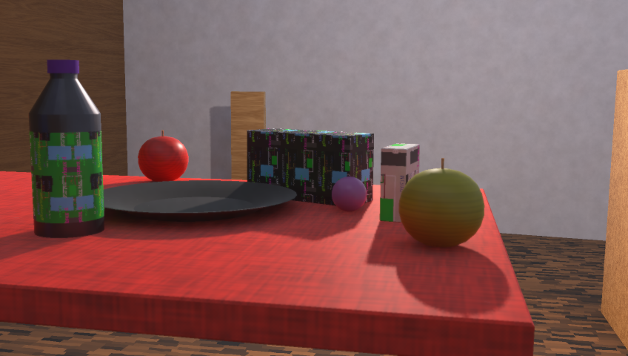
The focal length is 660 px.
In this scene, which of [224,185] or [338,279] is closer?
[338,279]

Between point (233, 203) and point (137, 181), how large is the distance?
0.944 feet

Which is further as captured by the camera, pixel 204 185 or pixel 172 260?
pixel 204 185

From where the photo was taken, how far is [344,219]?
76.1 centimetres

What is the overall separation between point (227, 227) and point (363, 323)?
297 mm

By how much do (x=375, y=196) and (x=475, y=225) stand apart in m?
0.323

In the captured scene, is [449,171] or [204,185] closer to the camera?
[449,171]

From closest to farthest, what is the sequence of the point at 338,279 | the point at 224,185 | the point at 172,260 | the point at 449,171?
the point at 338,279
the point at 172,260
the point at 449,171
the point at 224,185

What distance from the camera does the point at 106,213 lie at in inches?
30.91

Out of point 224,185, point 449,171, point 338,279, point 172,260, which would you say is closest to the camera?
point 338,279

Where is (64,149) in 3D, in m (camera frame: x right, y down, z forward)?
(-0.243, -0.028, 0.643)

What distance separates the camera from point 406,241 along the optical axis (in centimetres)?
65.1

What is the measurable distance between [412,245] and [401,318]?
19.9 centimetres

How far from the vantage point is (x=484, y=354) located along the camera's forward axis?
0.432 m

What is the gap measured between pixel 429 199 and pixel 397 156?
0.481 feet

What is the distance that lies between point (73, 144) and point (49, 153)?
0.024m

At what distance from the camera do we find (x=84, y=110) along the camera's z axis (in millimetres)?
652

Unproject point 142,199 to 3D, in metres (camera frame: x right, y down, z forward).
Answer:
(-0.219, 0.028, 0.844)

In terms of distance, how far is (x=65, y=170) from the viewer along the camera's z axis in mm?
645

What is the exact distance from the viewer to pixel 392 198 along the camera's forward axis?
0.743 meters

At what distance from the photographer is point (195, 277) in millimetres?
520

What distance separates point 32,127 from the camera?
0.647m

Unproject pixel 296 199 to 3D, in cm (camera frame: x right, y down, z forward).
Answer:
(-2.3, 2.9, 88.2)
